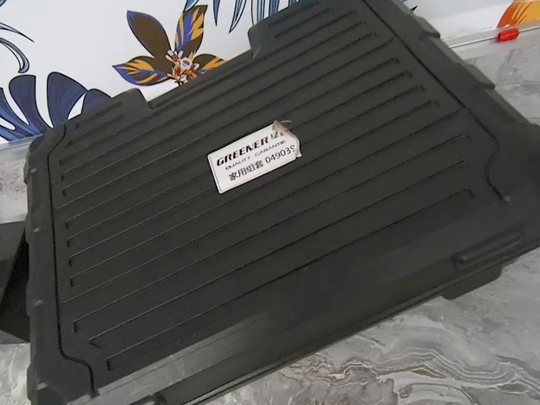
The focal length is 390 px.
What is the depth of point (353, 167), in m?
0.262
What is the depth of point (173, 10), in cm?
40.1
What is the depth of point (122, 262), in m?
0.278
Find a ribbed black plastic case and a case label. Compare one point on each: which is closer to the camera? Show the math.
Ribbed black plastic case: at (188, 287), depth: about 25.4 cm
Case label: at (258, 153), depth: about 28.9 cm
Comparison: 25.4 < 28.9
Closer: ribbed black plastic case
